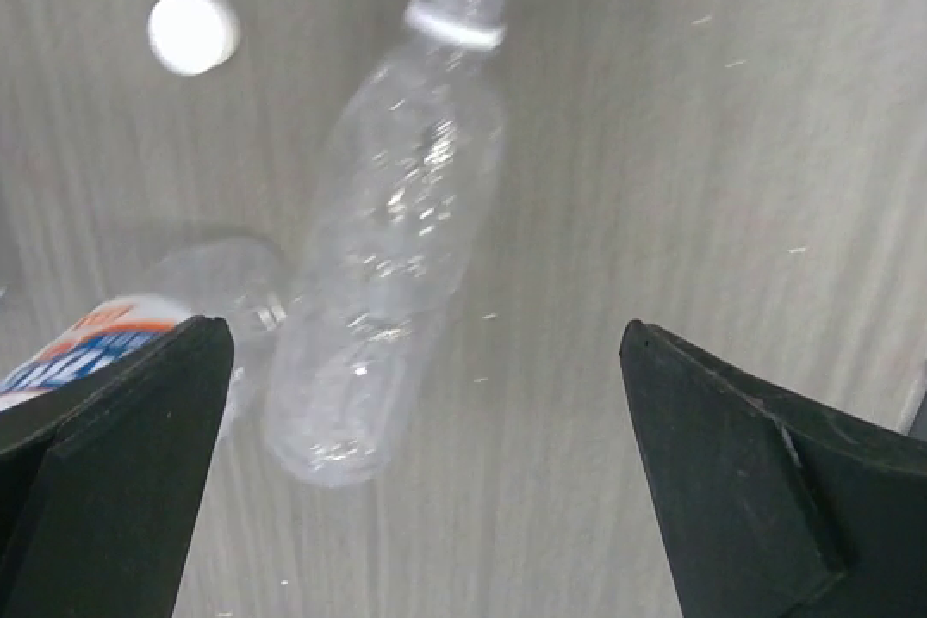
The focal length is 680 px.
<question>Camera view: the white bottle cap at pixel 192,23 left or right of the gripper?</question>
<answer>left</answer>
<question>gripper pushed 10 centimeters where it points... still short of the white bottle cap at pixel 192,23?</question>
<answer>Yes.</answer>
